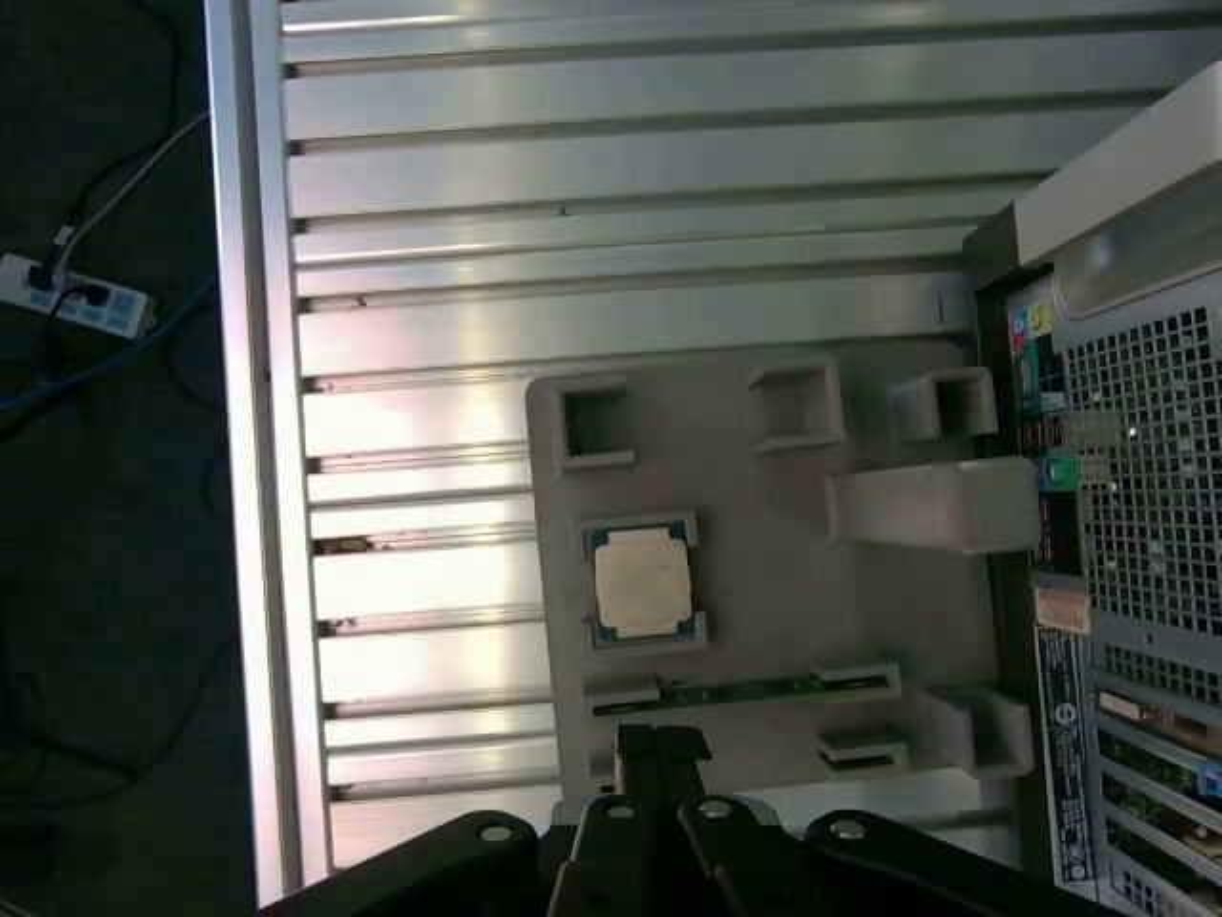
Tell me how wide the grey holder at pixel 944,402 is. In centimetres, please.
4 cm.
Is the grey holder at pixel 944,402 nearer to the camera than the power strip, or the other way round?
The grey holder.
